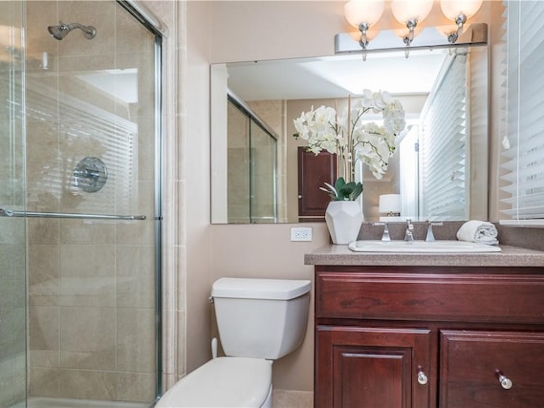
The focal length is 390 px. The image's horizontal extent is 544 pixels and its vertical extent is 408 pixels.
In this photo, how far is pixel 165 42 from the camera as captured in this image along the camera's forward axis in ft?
5.97

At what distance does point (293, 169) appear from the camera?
2.06 metres

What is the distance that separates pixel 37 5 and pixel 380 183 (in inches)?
70.8

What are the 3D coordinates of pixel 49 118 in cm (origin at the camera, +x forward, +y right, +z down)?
(164, -95, -37)

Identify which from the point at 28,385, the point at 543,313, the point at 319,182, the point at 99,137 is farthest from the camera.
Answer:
the point at 319,182

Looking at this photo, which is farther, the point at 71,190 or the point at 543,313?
the point at 71,190

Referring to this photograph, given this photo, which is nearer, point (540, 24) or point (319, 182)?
point (540, 24)

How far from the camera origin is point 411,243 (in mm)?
1680

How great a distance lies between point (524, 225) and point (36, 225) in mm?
1895

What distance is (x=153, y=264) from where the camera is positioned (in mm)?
1822

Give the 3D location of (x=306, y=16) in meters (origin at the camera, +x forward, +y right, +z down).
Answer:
(2.05, 0.18, -0.99)

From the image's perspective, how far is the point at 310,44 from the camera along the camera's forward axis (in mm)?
2055

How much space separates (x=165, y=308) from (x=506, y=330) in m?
1.36

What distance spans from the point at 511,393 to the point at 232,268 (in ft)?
4.37

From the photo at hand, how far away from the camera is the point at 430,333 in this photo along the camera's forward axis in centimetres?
119

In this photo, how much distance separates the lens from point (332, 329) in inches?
48.4

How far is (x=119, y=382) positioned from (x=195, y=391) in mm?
652

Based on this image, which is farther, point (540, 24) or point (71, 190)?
point (71, 190)

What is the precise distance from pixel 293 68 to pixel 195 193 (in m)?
0.85

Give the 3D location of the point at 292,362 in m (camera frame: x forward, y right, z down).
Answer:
(2.02, 0.10, 0.83)

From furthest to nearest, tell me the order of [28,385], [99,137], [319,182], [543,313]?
[319,182] > [99,137] > [28,385] > [543,313]

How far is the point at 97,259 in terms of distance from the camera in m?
1.75

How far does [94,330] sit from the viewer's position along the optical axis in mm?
1731
